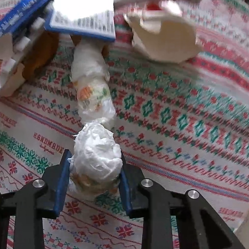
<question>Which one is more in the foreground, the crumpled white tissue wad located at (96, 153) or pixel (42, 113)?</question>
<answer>The crumpled white tissue wad located at (96, 153).</answer>
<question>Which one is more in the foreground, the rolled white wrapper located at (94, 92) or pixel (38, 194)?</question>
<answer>Pixel (38, 194).</answer>
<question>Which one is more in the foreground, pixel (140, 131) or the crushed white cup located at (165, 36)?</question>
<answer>The crushed white cup located at (165, 36).</answer>
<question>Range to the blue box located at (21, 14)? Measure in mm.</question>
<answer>~103 mm.</answer>
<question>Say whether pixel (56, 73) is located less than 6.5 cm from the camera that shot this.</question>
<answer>No.</answer>
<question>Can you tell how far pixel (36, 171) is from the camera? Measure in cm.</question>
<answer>~14.1 cm.</answer>
